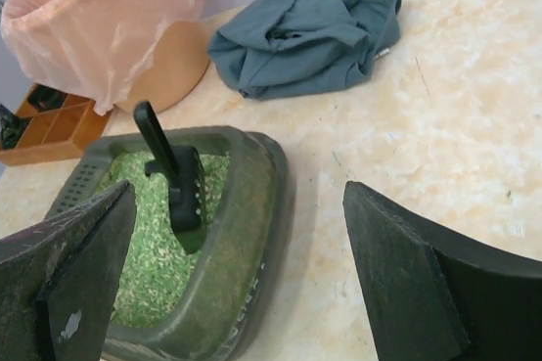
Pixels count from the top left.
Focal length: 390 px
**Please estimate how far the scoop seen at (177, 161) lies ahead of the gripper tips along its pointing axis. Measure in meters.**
0.146m.

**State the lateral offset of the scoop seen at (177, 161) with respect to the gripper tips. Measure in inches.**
2.8in left, roughly.

